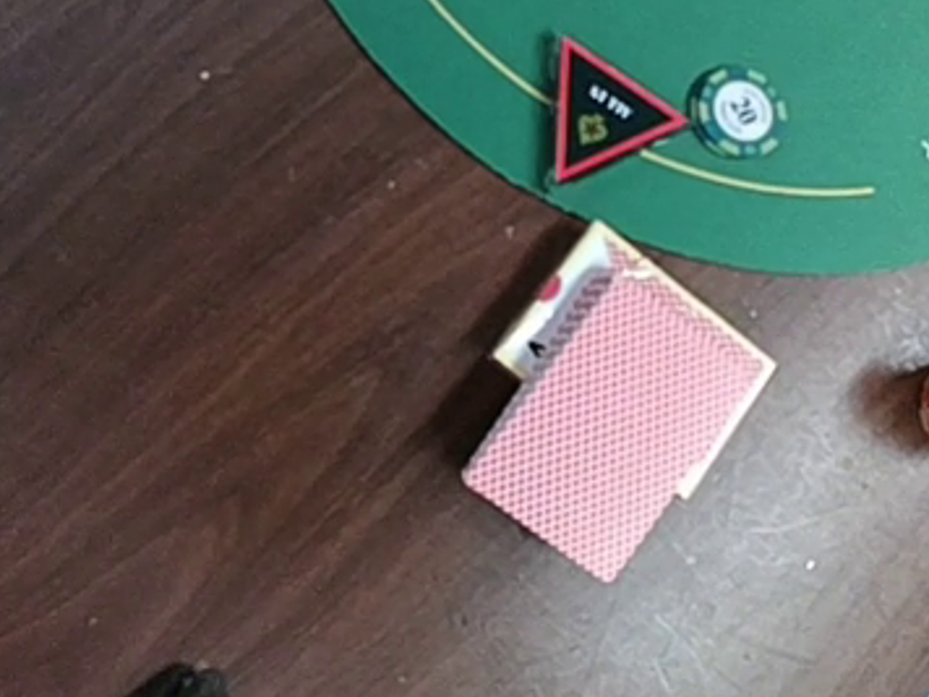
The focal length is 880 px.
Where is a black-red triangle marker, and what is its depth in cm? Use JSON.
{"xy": [611, 118], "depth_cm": 34.6}
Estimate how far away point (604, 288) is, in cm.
31.0
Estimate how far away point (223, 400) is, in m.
0.311
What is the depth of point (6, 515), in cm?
28.5
